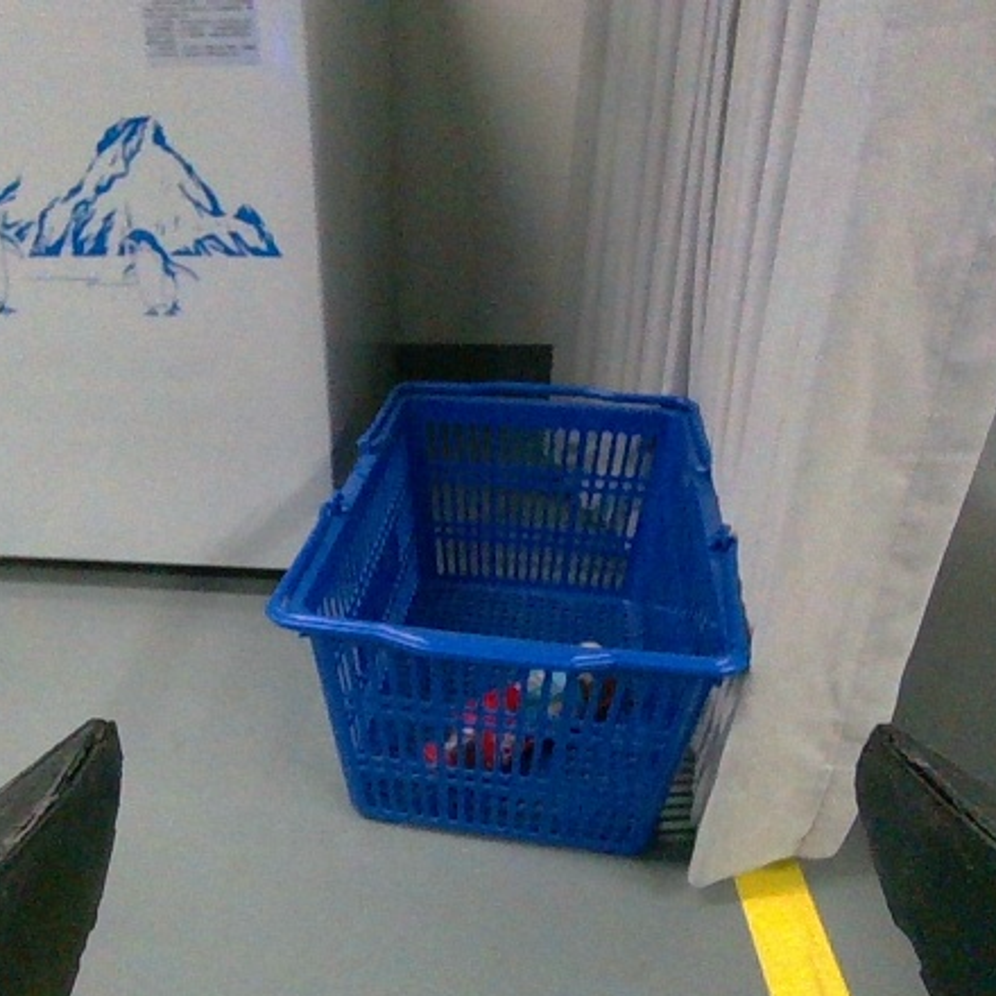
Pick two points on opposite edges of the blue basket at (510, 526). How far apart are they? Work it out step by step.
Physical size ≈ 31.4 cm
Edges: (281, 586), (745, 636)
Size in the image = √((745 - 281)² + (636 - 586)²) = 467 px
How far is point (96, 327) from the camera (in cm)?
82.7
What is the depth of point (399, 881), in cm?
71.1
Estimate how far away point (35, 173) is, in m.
0.752
